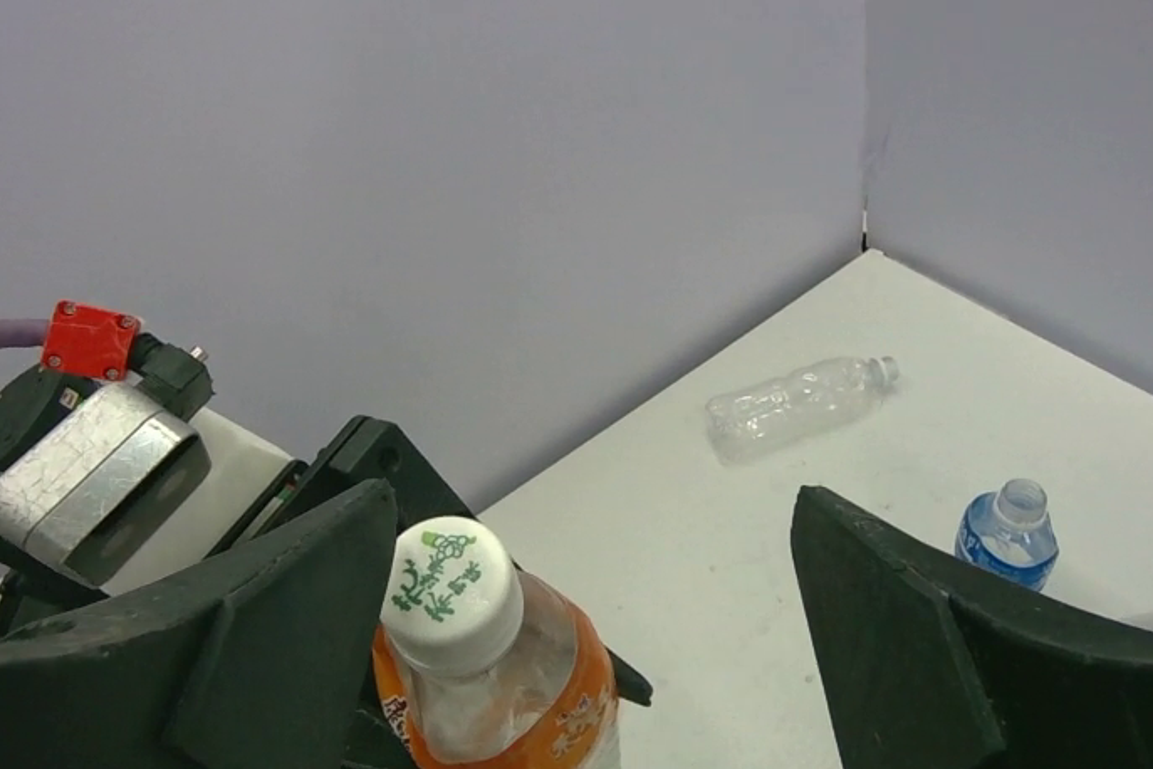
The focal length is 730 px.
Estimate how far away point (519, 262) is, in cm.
68.3
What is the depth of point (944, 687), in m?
0.08
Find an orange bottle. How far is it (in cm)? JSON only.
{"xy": [494, 679], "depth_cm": 17.1}
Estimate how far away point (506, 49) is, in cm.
56.9
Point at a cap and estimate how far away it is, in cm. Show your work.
Position in the image: (450, 617)
Edge pixels: (452, 517), (452, 675)
Apparent size = 675 - 517 = 158 px
Real size ≈ 3.3 cm
Distance from the camera = focal length · real size / apparent size = 730 · 3.3 / 158 = 15.2 cm
